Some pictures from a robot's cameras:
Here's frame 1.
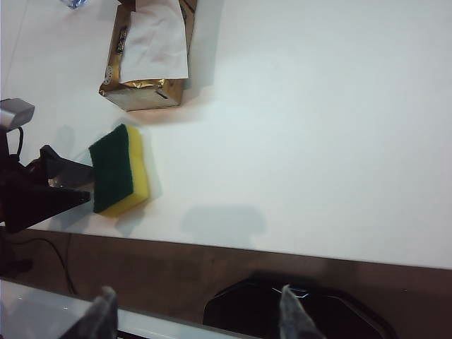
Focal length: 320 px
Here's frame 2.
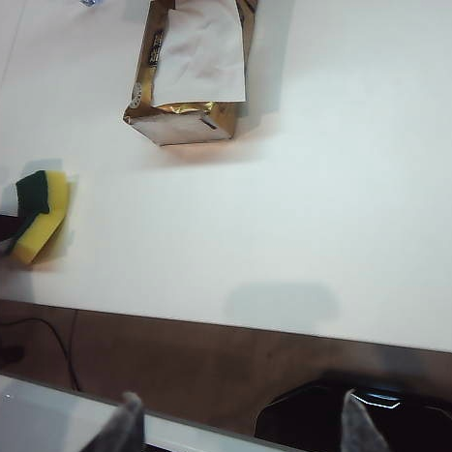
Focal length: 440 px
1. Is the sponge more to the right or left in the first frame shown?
left
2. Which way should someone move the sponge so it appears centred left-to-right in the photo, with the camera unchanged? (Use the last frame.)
right
